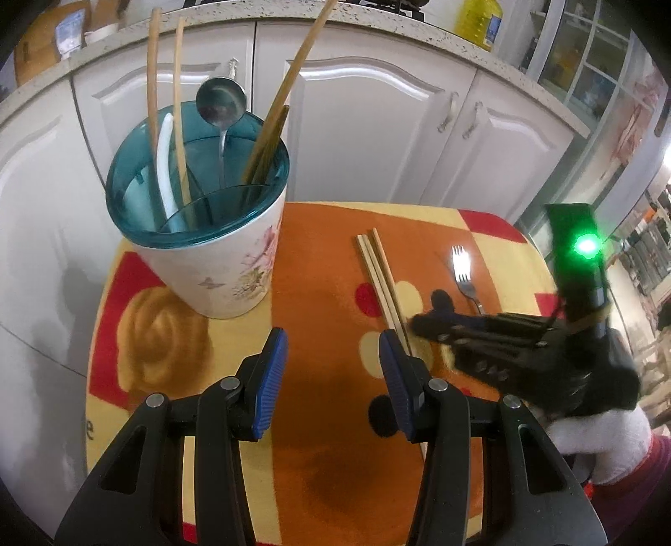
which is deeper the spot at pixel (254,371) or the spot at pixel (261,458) spot at pixel (261,458)
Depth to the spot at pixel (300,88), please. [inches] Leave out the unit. 15.8
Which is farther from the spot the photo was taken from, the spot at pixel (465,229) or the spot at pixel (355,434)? spot at pixel (465,229)
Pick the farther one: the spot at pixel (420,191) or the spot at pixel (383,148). spot at pixel (420,191)
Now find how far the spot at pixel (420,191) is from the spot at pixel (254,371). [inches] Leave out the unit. 26.8
